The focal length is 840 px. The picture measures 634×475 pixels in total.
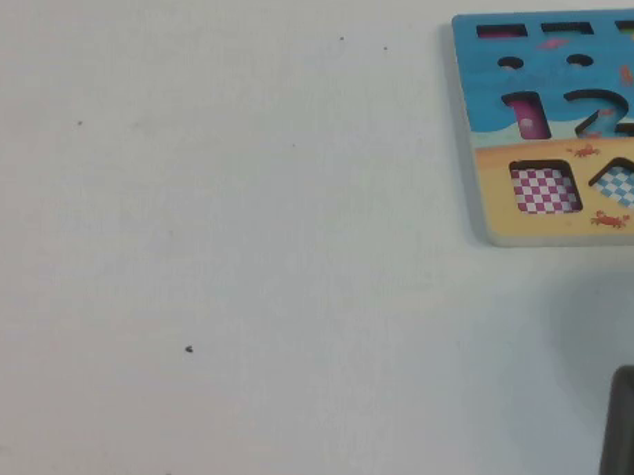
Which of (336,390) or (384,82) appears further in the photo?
(384,82)

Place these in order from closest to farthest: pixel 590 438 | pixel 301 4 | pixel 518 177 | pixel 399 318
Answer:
pixel 590 438, pixel 399 318, pixel 518 177, pixel 301 4

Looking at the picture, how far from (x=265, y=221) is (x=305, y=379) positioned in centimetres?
8.6

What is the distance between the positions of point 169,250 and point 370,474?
0.428ft

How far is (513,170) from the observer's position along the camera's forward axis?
1.141ft

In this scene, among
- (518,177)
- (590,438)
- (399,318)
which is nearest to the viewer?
(590,438)

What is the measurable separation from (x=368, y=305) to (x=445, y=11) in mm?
234

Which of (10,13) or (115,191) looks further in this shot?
(10,13)

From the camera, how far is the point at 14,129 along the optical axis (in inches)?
16.26

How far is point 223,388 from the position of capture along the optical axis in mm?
278

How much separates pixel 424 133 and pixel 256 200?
0.086 m

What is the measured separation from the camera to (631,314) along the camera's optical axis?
0.288 meters

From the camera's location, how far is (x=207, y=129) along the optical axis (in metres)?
0.398

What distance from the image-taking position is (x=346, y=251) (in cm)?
32.4

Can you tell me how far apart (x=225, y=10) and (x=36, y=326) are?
0.252 m

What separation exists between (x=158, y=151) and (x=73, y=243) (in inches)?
2.59

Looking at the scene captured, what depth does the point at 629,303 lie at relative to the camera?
0.292 meters

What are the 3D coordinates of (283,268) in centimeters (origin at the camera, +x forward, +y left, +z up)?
(32.0, 1.3, -1.2)

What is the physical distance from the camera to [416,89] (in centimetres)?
41.1

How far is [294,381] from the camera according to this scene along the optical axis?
0.912ft

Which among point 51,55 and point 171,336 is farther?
point 51,55

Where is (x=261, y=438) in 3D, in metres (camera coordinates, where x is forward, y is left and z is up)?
(0.262, 0.017, -0.063)

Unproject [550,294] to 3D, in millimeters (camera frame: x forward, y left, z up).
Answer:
(298, -84, -21)
